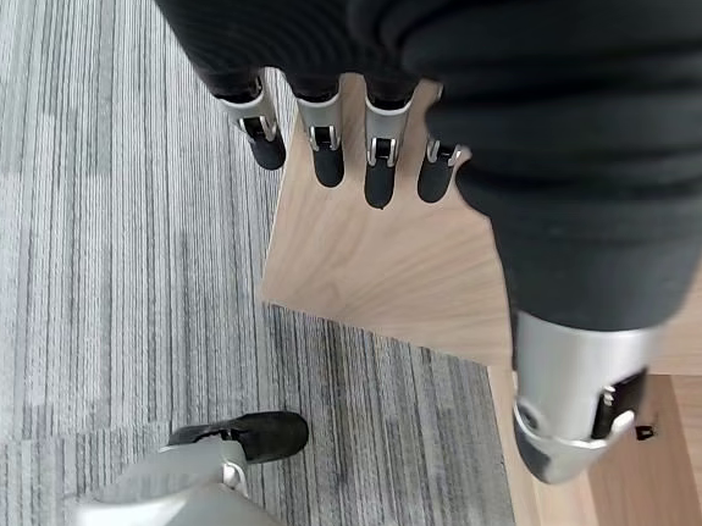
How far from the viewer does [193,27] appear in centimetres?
7.7

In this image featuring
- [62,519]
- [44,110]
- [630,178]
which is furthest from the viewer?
[44,110]

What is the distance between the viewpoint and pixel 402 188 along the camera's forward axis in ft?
0.590

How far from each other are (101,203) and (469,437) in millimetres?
678

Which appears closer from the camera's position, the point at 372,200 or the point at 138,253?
the point at 372,200

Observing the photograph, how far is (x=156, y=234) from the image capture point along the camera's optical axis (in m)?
0.574

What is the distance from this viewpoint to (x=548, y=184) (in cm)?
5.7

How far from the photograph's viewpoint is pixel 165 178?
0.598m

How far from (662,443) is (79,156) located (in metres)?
1.044

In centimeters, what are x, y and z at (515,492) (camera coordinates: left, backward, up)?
(-26.9, -60.9, -37.5)

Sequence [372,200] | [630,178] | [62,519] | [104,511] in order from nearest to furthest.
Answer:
[630,178] → [372,200] → [104,511] → [62,519]

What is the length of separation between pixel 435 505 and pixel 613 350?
25.16 inches

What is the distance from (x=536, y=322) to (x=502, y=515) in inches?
27.72

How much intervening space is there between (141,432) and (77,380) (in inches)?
4.22

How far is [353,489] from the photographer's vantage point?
55.7 centimetres

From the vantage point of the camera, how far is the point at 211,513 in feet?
0.701

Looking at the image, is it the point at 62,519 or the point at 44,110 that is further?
the point at 44,110

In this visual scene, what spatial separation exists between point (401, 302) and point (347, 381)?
0.856 ft

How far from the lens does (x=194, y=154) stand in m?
0.620

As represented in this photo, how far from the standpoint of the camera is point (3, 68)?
1.884 feet

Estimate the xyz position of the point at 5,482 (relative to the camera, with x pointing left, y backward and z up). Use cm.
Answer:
(41.9, -45.2, -26.7)

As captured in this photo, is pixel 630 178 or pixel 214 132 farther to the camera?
pixel 214 132

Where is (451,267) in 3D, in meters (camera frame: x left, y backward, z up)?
(-0.066, -0.250, -0.003)
